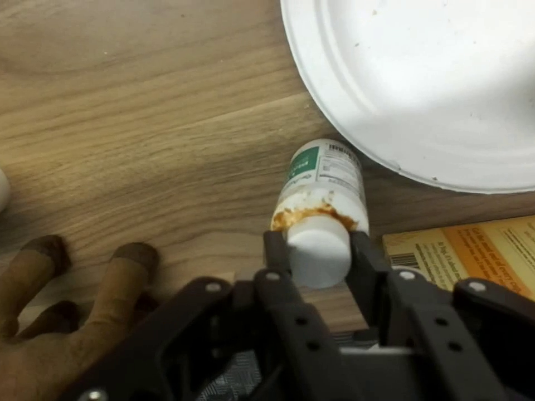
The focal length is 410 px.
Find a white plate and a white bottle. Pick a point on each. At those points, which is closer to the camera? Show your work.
White plate: at (447, 84), depth ≈ 21.2 cm
White bottle: at (321, 209), depth ≈ 16.9 cm
Compare the depths: 16.9 < 21.2
Closer: white bottle
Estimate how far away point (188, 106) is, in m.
0.239
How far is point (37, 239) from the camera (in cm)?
28.7
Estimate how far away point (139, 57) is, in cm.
23.1
